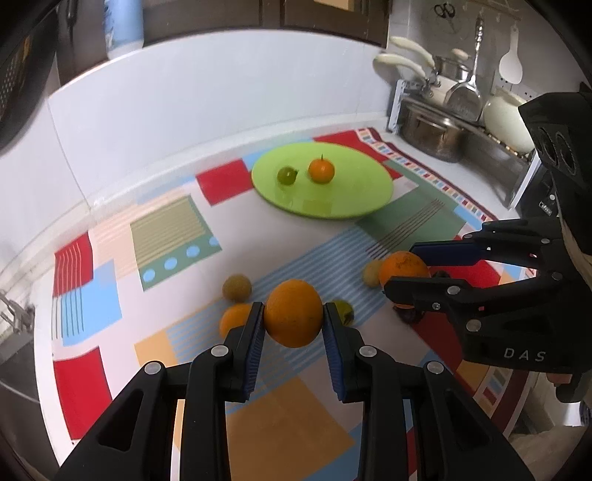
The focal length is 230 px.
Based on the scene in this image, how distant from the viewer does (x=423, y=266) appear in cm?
13.8

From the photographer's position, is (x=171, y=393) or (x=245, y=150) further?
(x=245, y=150)

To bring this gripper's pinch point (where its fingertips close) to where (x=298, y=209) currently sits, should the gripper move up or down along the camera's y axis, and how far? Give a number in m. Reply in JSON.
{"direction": "up", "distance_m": 0.084}

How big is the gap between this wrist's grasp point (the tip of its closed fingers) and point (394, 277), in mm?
64

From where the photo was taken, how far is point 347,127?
44.8 cm

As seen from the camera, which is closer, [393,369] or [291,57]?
[393,369]

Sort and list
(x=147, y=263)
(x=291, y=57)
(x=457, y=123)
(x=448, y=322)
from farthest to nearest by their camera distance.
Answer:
(x=457, y=123) → (x=291, y=57) → (x=147, y=263) → (x=448, y=322)

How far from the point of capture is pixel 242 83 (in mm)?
280

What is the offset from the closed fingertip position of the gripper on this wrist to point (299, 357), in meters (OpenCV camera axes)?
(0.005, 0.054, 0.045)

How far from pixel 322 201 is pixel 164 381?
27.7cm

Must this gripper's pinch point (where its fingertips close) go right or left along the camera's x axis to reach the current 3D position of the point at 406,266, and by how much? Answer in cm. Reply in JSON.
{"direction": "right", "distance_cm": 7.4}

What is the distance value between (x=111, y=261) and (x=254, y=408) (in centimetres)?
25.5

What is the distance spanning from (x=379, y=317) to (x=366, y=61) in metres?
0.515

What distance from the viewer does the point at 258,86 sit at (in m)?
0.298

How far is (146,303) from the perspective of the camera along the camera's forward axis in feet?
0.658

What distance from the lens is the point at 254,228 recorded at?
273mm

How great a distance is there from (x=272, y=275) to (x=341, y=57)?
1.444 ft

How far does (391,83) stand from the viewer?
43.8cm

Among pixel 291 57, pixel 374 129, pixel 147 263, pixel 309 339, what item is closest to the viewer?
pixel 309 339

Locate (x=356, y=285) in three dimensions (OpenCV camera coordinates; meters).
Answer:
(0.063, 0.034, 0.223)

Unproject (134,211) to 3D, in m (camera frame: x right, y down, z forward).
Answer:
(-0.240, -0.060, 0.278)

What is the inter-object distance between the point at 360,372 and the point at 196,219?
0.273m

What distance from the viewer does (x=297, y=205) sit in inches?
10.95

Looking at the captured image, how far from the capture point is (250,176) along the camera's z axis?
1.116 ft

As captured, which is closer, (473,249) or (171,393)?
(171,393)

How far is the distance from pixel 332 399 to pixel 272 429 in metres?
0.054

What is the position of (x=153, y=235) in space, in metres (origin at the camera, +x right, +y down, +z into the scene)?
(-0.187, -0.020, 0.262)
